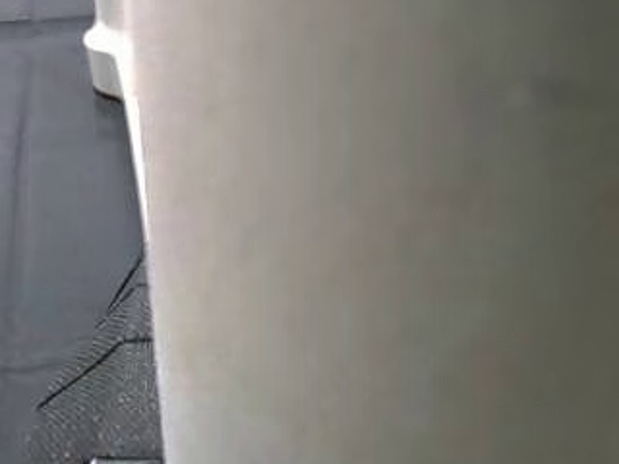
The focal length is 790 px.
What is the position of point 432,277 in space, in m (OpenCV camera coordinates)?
(0.007, 0.002, 0.045)

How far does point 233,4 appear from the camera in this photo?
40mm

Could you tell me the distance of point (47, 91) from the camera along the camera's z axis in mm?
534

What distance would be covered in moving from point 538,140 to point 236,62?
0.016 m

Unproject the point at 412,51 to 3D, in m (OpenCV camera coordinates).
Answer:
(0.005, -0.009, 0.039)

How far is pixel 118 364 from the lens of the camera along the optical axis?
0.075 meters

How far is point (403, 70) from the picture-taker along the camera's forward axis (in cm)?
3.9

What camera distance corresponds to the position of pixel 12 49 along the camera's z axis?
589 millimetres

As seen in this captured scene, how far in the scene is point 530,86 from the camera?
0.129ft

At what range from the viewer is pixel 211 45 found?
1.65 inches

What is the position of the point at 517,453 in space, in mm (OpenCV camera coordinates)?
(13, 14, 52)

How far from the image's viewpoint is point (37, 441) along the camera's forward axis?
0.235ft

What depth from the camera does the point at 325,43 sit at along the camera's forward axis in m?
0.039

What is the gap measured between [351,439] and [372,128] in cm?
2.2

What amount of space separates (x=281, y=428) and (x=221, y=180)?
1.8cm
